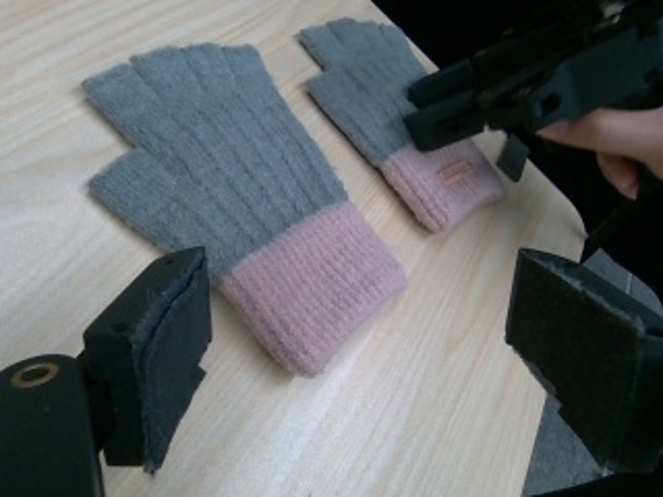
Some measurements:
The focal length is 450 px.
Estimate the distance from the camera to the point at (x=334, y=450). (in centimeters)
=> 18.1
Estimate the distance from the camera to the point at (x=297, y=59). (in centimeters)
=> 26.8
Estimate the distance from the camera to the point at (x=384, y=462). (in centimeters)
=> 18.9
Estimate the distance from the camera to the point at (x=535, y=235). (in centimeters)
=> 31.3
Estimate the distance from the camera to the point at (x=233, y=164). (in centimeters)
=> 20.1
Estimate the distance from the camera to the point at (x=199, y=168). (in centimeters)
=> 19.2
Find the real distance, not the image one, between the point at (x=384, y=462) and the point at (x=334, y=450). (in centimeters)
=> 2.4
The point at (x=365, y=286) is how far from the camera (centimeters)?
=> 19.8
